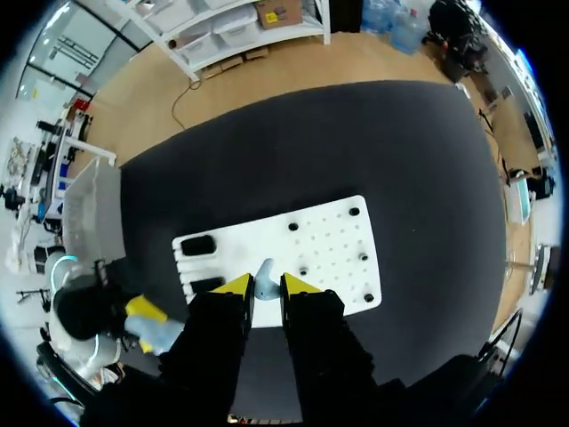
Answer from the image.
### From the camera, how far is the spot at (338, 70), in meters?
1.012

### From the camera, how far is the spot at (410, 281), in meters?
0.203

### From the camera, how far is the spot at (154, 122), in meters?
1.344

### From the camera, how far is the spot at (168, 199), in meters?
0.297

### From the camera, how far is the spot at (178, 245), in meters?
0.274

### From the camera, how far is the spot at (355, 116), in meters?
0.239

